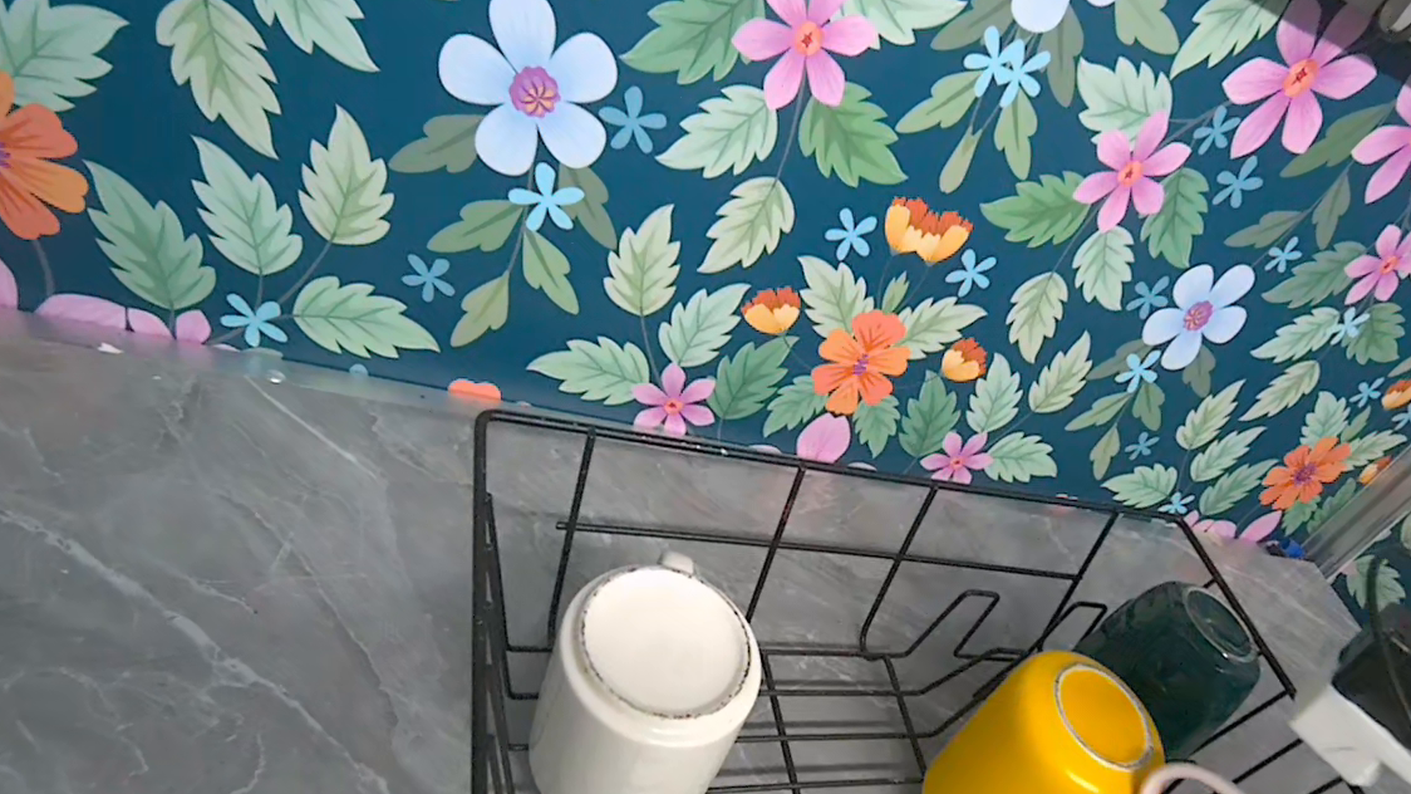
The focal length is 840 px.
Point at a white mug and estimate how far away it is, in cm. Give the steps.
Position in the image: (652, 668)
Endpoints: (554, 652), (731, 747)
Apparent size = sqrt((731 - 554)**2 + (747 - 652)**2) = 201 px
Real size ~ 7.6 cm
Distance = focal length * real size / apparent size = 840 * 7.6 / 201 = 31.8 cm
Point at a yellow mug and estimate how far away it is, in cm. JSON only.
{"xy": [1028, 783], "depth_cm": 37.5}
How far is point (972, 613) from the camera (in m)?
0.591
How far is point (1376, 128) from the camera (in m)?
0.569
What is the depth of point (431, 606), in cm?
42.5
